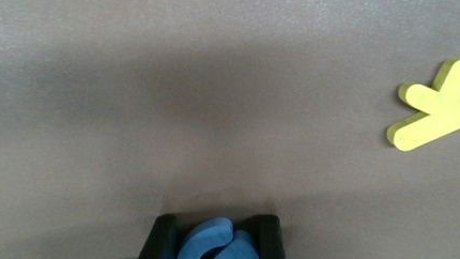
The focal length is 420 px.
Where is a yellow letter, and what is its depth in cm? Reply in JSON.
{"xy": [438, 106], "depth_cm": 13.9}
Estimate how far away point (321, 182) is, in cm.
15.1
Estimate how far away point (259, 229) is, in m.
0.146
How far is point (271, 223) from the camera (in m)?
0.149
